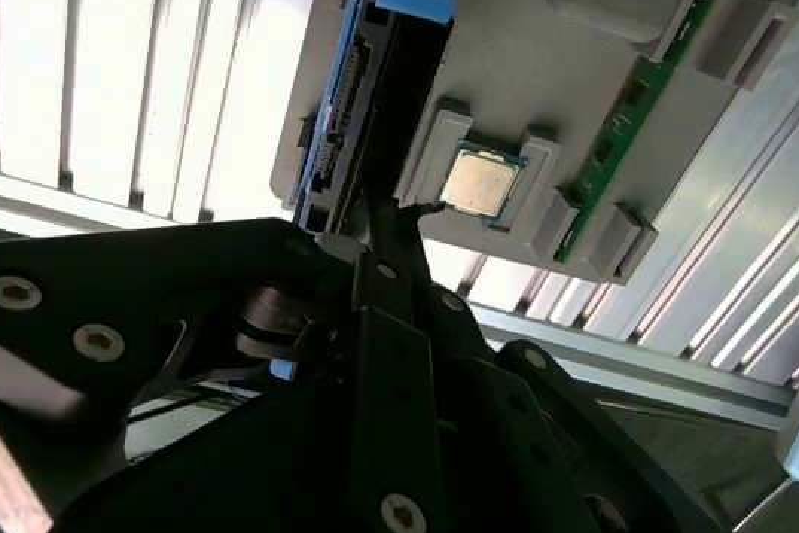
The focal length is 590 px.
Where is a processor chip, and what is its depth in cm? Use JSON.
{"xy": [473, 182], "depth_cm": 29.8}
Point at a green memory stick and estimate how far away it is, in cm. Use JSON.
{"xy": [637, 87], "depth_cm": 27.0}
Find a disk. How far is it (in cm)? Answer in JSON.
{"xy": [377, 87], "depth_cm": 14.2}
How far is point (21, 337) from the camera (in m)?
0.072
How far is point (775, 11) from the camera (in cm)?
24.2
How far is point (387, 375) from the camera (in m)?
0.086
